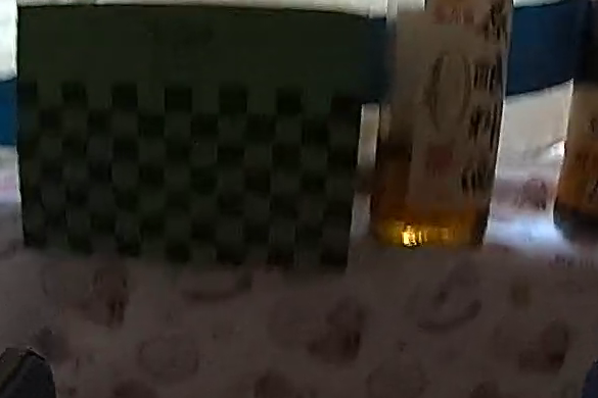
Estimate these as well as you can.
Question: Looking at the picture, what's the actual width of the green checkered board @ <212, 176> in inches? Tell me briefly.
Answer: The green checkered board @ <212, 176> is approximately 3.6 inches in width.

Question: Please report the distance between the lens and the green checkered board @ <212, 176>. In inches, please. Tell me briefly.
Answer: The z-distance from the camera to the green checkered board @ <212, 176> is 12.0 inches.

